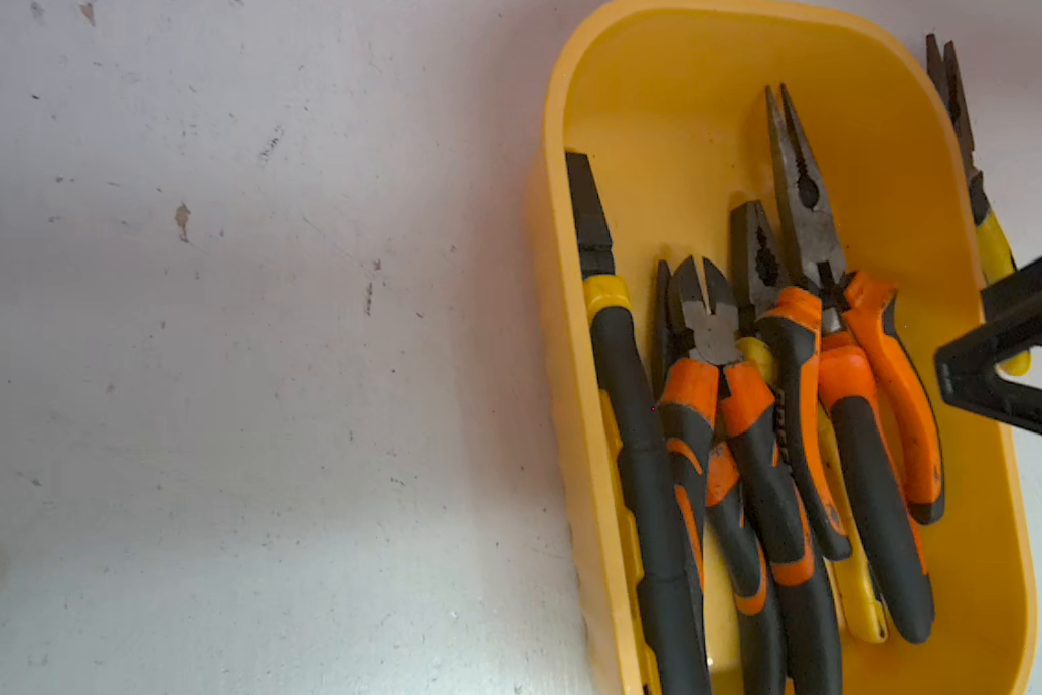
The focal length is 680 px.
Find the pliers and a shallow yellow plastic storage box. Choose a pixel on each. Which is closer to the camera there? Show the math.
Pliers: at (827, 327), depth ≈ 26.3 cm
Shallow yellow plastic storage box: at (666, 67), depth ≈ 23.4 cm
Depths: 23.4 < 26.3
Closer to the camera: shallow yellow plastic storage box
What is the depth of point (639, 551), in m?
0.199
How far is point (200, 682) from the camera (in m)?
0.194
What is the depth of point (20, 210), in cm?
18.8
